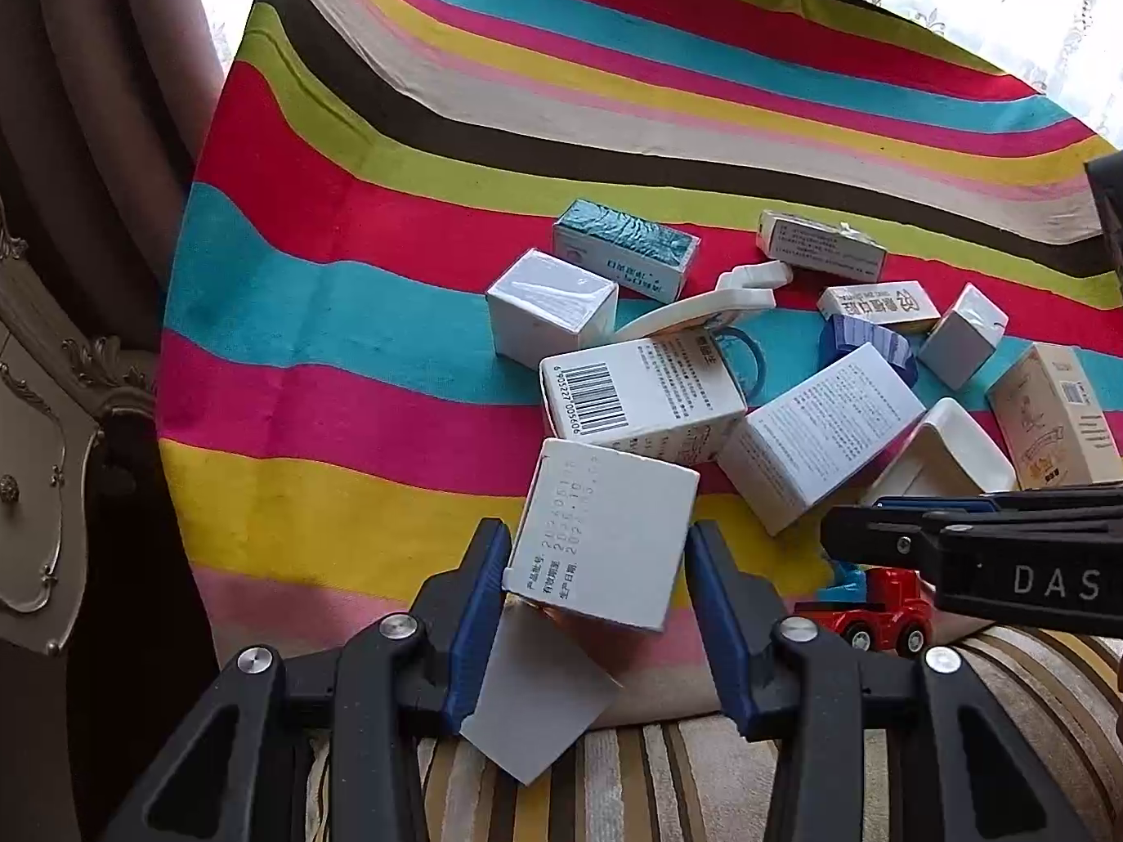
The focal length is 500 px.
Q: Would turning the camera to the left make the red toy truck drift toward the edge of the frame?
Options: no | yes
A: yes
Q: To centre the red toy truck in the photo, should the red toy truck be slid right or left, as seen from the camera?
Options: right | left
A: left
